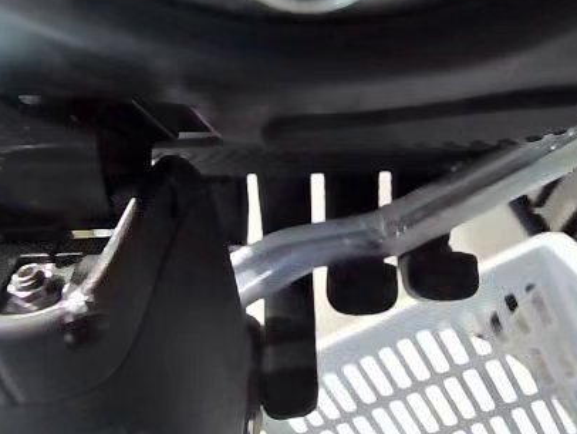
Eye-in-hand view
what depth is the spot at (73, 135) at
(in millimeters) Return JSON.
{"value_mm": 58}
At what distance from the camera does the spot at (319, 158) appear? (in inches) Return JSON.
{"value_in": 4}
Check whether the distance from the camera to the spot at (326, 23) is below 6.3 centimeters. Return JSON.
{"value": true}
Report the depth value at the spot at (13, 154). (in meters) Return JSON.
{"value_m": 0.06}
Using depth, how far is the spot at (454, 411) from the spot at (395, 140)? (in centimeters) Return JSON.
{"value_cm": 28}
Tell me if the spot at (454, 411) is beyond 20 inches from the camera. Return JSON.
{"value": false}
